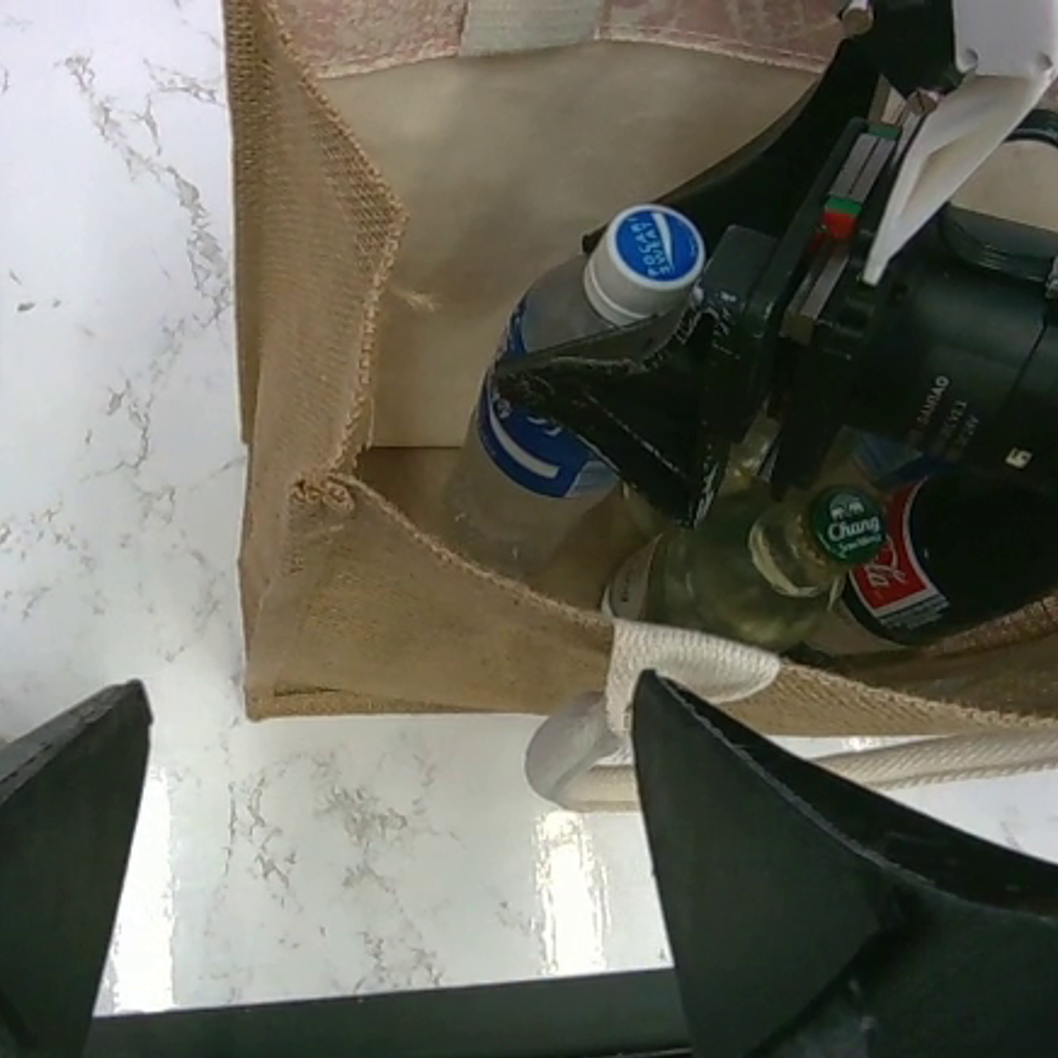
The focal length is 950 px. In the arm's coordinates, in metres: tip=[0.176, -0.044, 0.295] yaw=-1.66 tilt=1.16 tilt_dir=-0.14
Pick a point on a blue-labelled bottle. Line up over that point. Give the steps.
Blue-labelled bottle: at (525, 479)
Spot straight below the gripper: (313, 801)
Error right in the image ≈ 0.067 m
Error up in the image ≈ 0.104 m
Image right, in the arm's axes = (cos(yaw), sin(yaw)) = (cos(-1.66), sin(-1.66)) = (-0.089, -0.996)
Image up, in the arm's axes = (-sin(yaw), cos(yaw)) = (0.996, -0.089)
Move = error right × image right + error up × image up = 0.067 × (-0.089, -0.996) + 0.104 × (0.996, -0.089) = (0.098, -0.076) m
Goal = tip + move = (0.176, -0.044) + (0.098, -0.076) = (0.274, -0.120) m
Length of the move = √(0.098² + (-0.076)²) = 0.124 m
Lined up already (within 0.02 m)? 0.124 ≥ 0.02, so no
